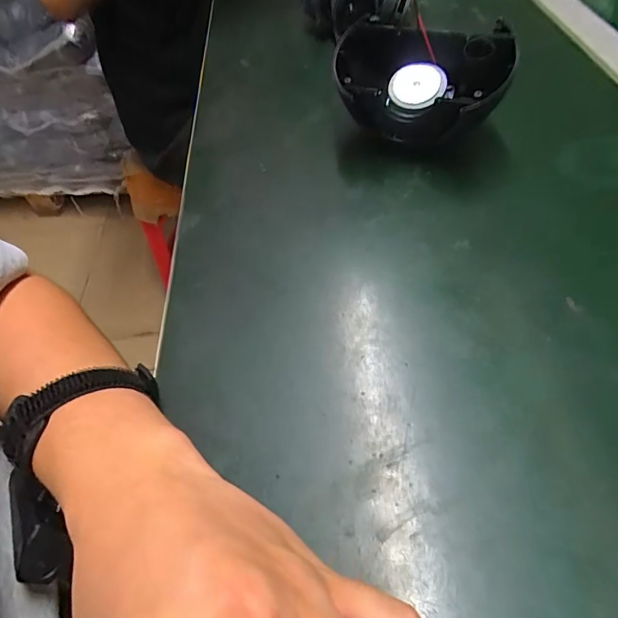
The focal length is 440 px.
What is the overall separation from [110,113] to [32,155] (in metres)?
0.355

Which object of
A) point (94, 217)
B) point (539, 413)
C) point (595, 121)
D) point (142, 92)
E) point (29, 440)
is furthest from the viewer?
point (94, 217)

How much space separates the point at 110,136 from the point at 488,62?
1.253 m

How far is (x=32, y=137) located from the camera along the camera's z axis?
53.21 inches

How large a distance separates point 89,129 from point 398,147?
1252mm

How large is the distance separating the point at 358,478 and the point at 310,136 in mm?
306

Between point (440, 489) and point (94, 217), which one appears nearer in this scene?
point (440, 489)

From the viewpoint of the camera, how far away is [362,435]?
0.234m

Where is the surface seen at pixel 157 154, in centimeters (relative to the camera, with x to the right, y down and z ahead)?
(-28.4, -29.0, 82.8)

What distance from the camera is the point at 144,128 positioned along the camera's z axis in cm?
80.4

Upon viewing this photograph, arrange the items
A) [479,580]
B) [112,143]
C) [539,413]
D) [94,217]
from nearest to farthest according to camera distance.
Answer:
[479,580] < [539,413] < [112,143] < [94,217]

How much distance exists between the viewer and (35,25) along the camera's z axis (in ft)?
3.660

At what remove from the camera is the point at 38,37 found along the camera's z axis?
1137 mm

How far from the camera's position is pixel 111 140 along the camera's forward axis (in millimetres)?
1322

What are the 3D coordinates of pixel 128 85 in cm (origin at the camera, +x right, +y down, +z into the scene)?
(-31.0, -38.5, 75.9)

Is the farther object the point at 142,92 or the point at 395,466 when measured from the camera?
the point at 142,92

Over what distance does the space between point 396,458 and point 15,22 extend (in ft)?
4.744

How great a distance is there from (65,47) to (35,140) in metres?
0.336

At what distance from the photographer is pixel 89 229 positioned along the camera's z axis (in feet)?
5.317

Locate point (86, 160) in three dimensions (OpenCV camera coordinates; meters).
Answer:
(-0.699, -0.469, 1.388)

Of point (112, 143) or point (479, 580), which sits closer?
point (479, 580)

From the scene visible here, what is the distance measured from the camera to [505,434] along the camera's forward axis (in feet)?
0.754

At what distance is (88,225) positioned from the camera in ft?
5.294
